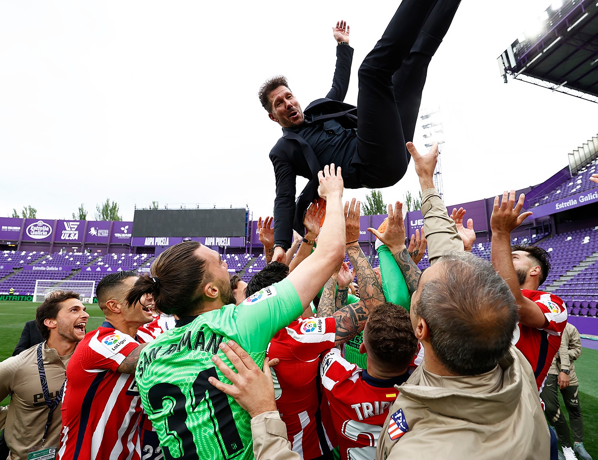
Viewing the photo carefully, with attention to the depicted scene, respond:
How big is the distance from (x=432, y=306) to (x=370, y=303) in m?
1.20

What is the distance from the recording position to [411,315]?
5.24ft

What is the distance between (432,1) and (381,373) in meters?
2.16

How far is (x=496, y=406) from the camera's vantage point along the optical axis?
1134mm

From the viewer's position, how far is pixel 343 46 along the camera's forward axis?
11.0ft

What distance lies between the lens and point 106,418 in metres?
2.17

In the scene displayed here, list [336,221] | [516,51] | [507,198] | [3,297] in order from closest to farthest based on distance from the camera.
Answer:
[336,221], [507,198], [516,51], [3,297]

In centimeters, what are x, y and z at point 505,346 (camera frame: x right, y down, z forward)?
(75, 42, 122)

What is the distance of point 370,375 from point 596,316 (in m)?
12.9

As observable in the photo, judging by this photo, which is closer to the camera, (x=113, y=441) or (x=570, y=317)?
(x=113, y=441)

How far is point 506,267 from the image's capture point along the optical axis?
6.90 ft

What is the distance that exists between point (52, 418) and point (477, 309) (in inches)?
137

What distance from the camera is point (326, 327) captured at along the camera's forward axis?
2.01 m

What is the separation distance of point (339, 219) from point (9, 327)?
1482 centimetres

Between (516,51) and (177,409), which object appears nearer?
(177,409)

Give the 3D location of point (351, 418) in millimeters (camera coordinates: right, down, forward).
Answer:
(311, 1125, 2010)

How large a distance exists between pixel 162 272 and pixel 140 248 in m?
37.4

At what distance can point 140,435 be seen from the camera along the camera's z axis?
2518mm

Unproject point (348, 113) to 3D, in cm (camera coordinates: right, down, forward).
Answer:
(42, -99, 286)

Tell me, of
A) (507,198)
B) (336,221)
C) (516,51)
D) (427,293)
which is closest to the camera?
(427,293)

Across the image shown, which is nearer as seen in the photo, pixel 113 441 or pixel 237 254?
pixel 113 441

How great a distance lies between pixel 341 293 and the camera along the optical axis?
10.0 feet

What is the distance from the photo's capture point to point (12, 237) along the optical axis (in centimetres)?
3616
